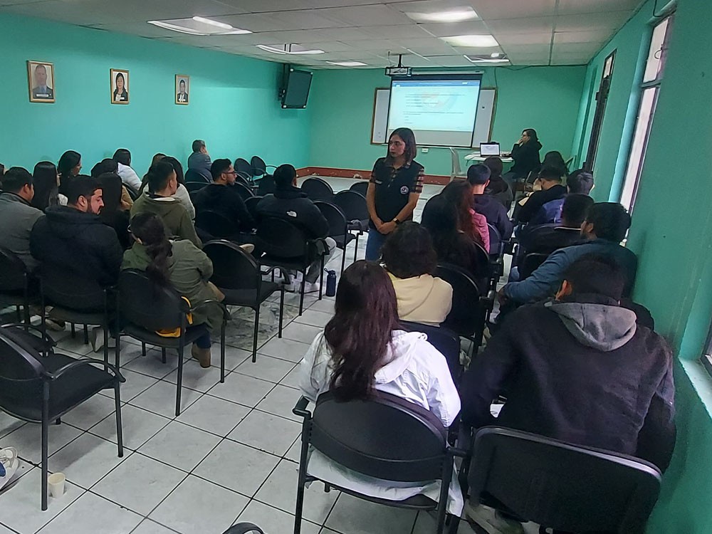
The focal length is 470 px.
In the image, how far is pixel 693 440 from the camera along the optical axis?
1.38 metres

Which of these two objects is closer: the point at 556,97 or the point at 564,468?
the point at 564,468

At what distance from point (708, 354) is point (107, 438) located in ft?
8.24

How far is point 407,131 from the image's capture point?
3.29 m

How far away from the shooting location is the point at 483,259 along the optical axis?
2939 millimetres

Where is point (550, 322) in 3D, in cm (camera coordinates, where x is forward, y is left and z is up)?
(136, -56, -16)

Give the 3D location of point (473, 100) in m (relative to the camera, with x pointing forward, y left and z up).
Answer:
(9.38, -2.36, 3.33)

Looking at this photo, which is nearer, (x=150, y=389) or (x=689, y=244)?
(x=689, y=244)

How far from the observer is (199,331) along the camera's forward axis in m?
2.52

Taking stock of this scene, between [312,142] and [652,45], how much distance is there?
8575 mm

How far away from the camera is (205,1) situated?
12.9ft

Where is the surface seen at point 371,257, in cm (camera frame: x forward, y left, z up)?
(366, -12, 7)

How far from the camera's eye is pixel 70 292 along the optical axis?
2.47 metres

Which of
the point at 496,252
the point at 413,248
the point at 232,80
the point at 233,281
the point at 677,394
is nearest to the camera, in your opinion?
the point at 677,394

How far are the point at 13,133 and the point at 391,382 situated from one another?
562 cm

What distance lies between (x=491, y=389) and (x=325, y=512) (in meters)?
0.93

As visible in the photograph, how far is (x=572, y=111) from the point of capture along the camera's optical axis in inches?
369

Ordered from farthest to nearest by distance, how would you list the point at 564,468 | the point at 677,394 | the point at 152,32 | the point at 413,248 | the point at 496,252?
the point at 152,32, the point at 496,252, the point at 413,248, the point at 677,394, the point at 564,468

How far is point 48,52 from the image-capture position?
5305 mm

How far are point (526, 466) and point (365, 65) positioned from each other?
9195mm

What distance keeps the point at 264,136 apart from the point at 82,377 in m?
8.35

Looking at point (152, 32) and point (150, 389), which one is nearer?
point (150, 389)

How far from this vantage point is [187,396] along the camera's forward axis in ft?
8.63
